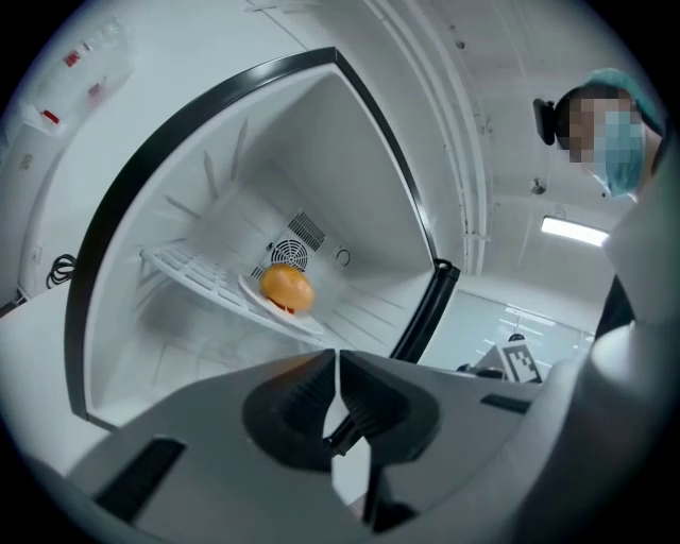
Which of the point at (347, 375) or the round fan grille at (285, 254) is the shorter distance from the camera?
The point at (347, 375).
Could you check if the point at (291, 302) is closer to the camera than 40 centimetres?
Yes.
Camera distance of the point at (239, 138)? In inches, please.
4.1 inches.
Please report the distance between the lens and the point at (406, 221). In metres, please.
0.242 metres.
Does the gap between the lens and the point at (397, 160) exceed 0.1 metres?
Yes.
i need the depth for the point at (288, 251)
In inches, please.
12.7 inches.
